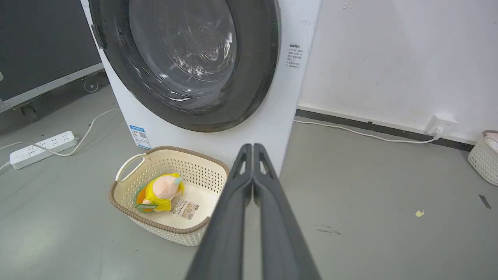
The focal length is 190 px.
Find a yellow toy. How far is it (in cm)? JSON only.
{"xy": [165, 187], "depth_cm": 52.8}
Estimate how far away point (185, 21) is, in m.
0.468
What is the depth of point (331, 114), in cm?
101.3
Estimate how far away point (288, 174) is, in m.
0.766
